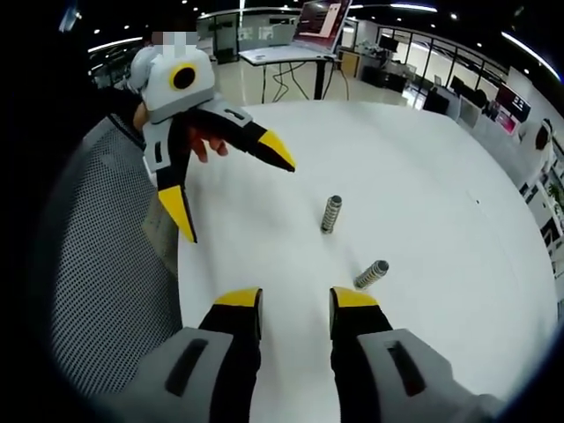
What's the distance to pixel x=278, y=54 from the camera position?
Approximately 43.7 centimetres.

What is the distance between the camera and pixel x=200, y=251?
Approximately 21.0 centimetres.

Is pixel x=179, y=286 or pixel x=354, y=72 the nearer one?
Pixel x=179, y=286.

Given pixel x=303, y=51 and pixel x=391, y=205, return the one farther from the camera.
Pixel x=303, y=51.

Checking: how far is pixel x=430, y=112 from my camera right now?
Approximately 66.7 centimetres.

